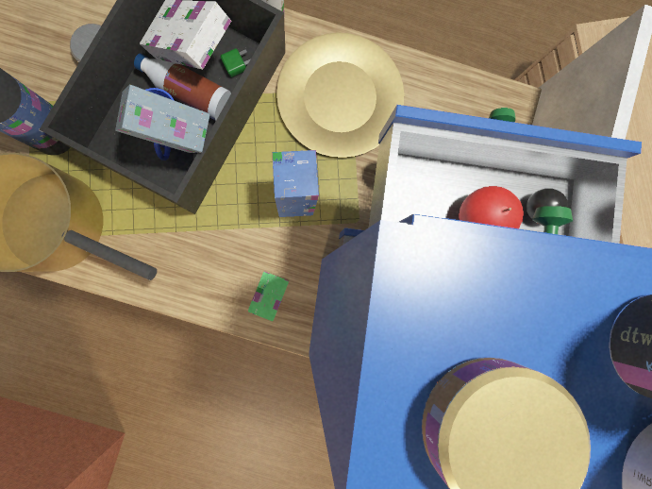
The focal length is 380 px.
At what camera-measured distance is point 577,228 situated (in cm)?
45.6

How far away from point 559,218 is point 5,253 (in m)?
0.87

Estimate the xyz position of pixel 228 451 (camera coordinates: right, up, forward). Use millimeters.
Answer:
(-401, -852, 1536)

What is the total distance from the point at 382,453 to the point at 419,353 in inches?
2.58

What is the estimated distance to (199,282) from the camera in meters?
0.74

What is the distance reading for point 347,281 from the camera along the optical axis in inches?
14.01

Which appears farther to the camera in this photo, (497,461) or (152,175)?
(152,175)

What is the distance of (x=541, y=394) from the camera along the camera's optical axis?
21.2 cm

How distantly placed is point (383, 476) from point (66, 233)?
62.6cm

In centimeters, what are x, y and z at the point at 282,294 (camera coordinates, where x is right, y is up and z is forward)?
(-8.7, -9.8, 75.4)

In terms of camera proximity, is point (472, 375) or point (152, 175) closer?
point (472, 375)

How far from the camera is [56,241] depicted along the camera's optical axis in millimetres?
722

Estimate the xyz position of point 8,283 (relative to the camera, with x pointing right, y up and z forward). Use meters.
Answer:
(-1.314, -0.162, 1.519)

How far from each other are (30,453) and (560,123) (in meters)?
1.73

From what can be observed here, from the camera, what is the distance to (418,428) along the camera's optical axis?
239 millimetres

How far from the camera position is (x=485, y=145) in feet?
1.34

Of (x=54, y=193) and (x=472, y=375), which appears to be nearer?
(x=472, y=375)

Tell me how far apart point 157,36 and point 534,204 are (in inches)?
25.91

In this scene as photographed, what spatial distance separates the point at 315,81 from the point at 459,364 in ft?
2.27

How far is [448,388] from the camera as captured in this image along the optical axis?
0.22m

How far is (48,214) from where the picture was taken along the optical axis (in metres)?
0.72
